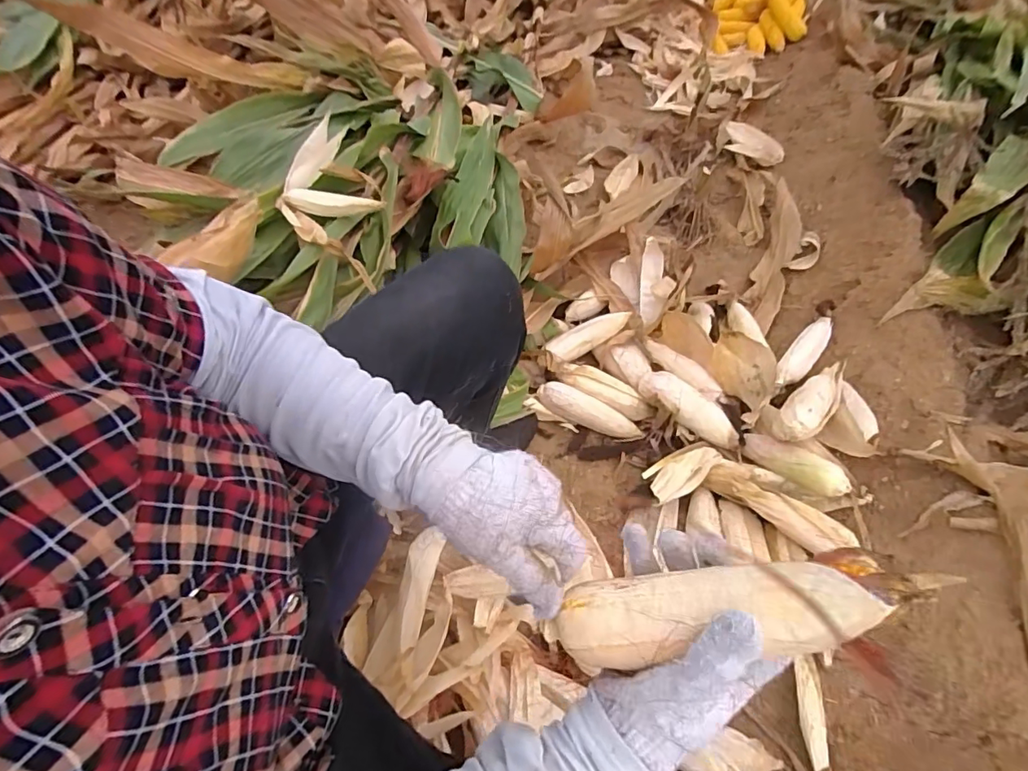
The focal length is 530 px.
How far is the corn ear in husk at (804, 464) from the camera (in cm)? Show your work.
Edges: (744, 436), (852, 491)
True size ≈ 20.2 cm
Size in the image = √((852 − 744)² + (491 − 436)²) = 121 px
Depth = focal length × true size ÷ size in the image = 530 × 20.2 ÷ 121 = 88.5 cm
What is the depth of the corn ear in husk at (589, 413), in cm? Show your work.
Edges: (539, 387), (640, 437)
True size ≈ 21.6 cm
Size in the image = √((640 − 539)² + (437 − 387)²) = 113 px
Depth = focal length × true size ÷ size in the image = 530 × 21.6 ÷ 113 = 101.3 cm
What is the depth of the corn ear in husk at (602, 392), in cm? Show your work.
Edges: (561, 365), (652, 415)
True size ≈ 20.2 cm
Size in the image = √((652 − 561)² + (415 − 365)²) = 104 px
Depth = focal length × true size ÷ size in the image = 530 × 20.2 ÷ 104 = 102.9 cm
